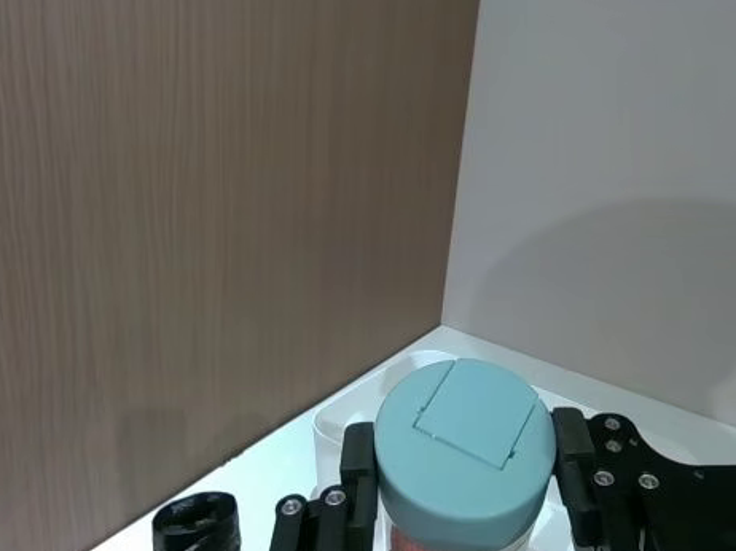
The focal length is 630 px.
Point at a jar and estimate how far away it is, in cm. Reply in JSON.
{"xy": [465, 446], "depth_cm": 16.7}
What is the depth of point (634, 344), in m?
0.827
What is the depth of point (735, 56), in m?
0.688
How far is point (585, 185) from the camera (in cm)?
80.9
